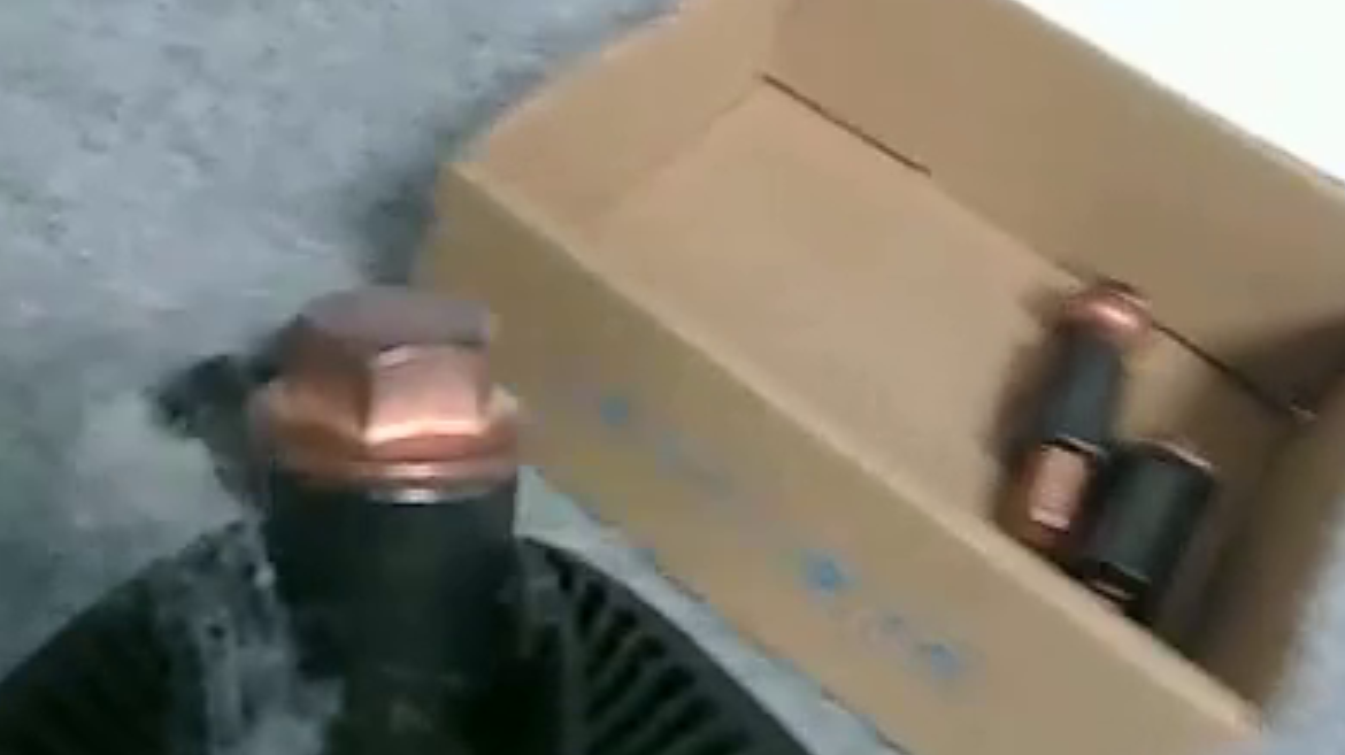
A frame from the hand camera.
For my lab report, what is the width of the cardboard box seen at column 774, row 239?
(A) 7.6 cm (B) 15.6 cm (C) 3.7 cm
B
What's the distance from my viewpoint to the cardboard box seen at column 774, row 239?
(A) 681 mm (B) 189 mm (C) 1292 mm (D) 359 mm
D
